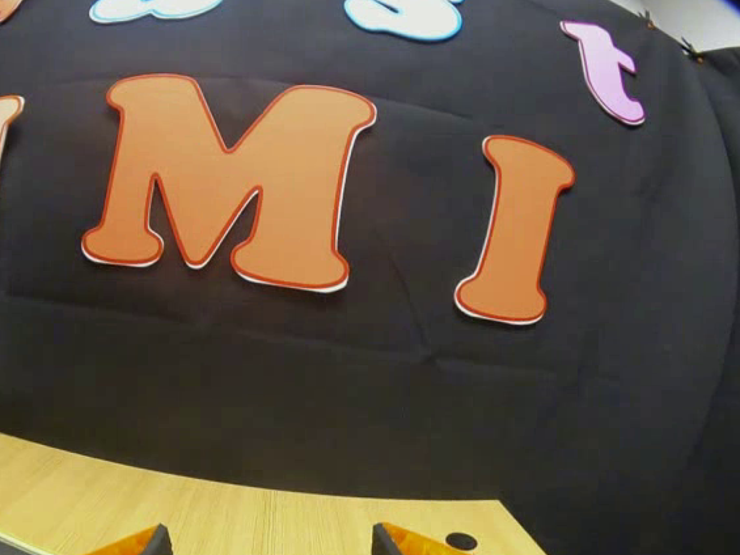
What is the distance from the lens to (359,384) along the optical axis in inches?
22.47

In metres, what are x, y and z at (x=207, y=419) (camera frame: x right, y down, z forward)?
(-0.230, 0.231, 0.545)

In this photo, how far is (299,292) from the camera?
532 mm

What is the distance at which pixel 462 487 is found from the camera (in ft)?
2.10

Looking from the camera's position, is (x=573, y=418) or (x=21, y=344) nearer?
(x=21, y=344)

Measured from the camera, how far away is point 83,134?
17.90 inches

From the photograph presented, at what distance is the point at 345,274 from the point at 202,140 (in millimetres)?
266

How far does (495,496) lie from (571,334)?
0.35 metres

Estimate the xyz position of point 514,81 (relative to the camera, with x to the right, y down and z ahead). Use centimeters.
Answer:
(23.6, -34.2, 55.0)

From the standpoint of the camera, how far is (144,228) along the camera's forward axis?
48.2cm

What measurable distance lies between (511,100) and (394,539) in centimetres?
62.5

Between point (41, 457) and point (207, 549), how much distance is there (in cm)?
35.2

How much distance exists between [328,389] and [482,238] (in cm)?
31.7

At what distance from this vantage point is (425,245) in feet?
1.81

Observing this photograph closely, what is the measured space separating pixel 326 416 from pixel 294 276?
23.4 centimetres

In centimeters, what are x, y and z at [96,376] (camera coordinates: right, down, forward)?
(-39.2, 15.3, 50.3)

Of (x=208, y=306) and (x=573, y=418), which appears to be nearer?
(x=208, y=306)

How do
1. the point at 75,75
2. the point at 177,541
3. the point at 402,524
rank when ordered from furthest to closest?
1. the point at 402,524
2. the point at 75,75
3. the point at 177,541

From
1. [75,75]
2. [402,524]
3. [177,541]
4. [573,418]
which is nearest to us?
[177,541]

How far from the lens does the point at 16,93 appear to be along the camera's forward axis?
425 millimetres

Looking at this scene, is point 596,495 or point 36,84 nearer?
point 36,84

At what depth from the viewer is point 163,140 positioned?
47.4 centimetres

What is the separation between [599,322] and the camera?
625 millimetres
